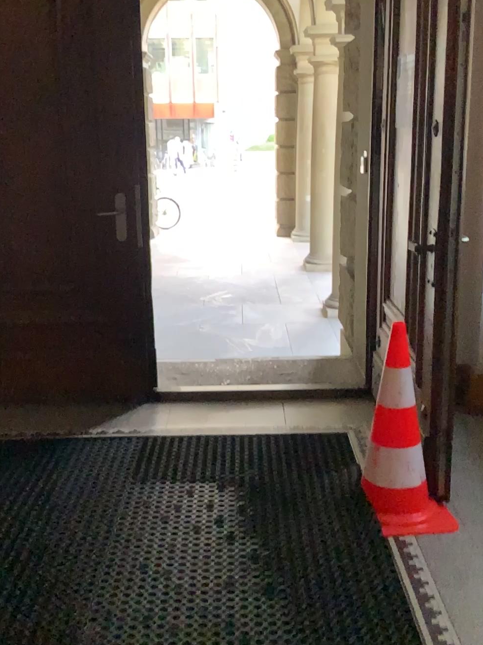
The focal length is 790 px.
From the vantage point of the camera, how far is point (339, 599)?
2490 mm

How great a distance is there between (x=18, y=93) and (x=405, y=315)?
88.2 inches

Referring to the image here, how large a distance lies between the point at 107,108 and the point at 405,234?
170cm

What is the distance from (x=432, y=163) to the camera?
2839 mm

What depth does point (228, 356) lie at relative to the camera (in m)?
4.64

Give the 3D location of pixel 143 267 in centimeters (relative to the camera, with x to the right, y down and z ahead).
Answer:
(-52, -30, 423)

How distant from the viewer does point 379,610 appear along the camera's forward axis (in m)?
2.42

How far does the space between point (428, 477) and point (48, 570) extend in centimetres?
146

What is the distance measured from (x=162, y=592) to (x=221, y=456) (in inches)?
42.8

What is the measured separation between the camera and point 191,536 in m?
2.88

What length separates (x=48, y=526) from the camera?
2.97 m

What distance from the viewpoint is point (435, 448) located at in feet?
10.1

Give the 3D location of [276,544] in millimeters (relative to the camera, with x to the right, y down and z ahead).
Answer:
(126, 791, 2822)

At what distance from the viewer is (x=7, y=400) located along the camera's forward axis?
167 inches

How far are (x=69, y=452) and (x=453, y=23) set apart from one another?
2421mm

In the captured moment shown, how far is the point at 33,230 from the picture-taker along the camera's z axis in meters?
4.06

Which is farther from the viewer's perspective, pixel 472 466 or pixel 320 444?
pixel 320 444

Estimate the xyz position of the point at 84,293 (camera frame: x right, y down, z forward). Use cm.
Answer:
(-82, -15, 413)

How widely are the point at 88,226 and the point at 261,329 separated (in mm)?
1346
